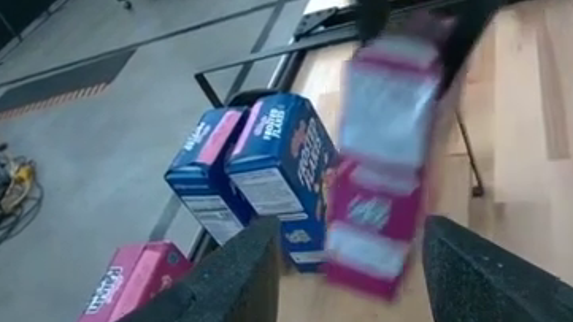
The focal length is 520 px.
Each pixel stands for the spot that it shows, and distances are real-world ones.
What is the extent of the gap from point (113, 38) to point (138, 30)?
0.285 metres

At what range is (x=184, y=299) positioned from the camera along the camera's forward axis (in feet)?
0.228

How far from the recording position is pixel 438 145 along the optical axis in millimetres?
207

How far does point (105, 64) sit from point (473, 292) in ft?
13.434

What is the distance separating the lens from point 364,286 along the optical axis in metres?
0.212

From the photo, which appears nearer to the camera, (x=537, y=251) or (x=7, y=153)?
(x=537, y=251)

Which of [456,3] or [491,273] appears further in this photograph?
[456,3]

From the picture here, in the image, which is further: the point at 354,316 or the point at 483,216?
the point at 483,216

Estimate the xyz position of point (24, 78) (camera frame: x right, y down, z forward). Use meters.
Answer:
(-2.250, -0.712, 4.475)

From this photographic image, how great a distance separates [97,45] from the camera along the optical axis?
4.277 meters

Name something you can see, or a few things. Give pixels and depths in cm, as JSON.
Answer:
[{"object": "carried box", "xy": [373, 175], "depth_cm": 20.3}]

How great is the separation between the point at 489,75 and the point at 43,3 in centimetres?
600.4

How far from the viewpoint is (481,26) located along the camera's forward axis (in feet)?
0.639

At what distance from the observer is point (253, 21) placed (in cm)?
328.7

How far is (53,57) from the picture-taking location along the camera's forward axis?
453.9 cm

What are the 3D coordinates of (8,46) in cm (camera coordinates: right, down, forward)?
(-288.2, -118.9, 539.4)

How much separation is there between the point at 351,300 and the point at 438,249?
0.951ft

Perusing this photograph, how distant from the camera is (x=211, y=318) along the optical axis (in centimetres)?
6.5
